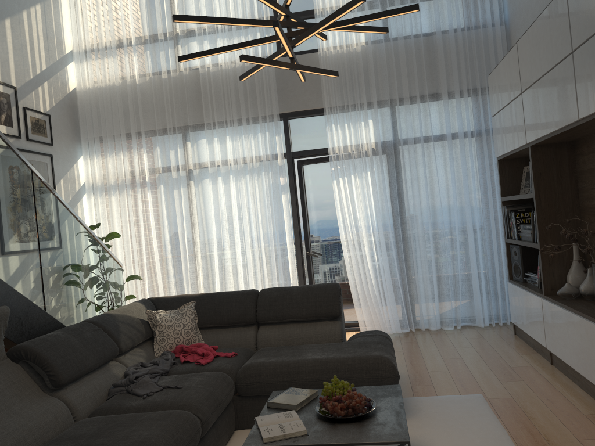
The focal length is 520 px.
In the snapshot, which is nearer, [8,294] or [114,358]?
[8,294]

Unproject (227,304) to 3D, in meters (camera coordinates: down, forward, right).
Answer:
(0.63, 4.01, -0.54)

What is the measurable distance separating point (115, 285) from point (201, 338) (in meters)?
0.87

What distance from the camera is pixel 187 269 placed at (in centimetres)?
569

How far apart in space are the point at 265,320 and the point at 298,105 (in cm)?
272

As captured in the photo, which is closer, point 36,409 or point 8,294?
point 36,409

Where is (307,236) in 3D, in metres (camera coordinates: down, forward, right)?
(0.15, 5.97, 0.11)

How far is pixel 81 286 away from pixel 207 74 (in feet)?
10.0

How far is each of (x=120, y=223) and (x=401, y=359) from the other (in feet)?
11.2

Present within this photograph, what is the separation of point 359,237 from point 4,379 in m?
3.53

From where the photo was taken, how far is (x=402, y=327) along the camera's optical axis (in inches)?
210

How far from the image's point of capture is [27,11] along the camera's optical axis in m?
5.23

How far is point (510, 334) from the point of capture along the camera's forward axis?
494 cm

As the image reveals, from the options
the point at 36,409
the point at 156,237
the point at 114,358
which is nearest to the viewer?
the point at 36,409

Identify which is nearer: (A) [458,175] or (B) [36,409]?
(B) [36,409]

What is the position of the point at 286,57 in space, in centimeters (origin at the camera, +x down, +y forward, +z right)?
(-183, 569, -13)

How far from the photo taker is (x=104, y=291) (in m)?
3.98

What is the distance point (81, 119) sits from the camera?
5836 millimetres

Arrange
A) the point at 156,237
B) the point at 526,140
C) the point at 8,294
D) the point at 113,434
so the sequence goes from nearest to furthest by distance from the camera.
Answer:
the point at 113,434 → the point at 8,294 → the point at 526,140 → the point at 156,237

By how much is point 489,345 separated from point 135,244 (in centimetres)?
381

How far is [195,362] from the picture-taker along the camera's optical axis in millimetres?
3348

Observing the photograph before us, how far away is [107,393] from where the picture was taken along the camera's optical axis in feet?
9.72

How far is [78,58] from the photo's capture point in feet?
19.2
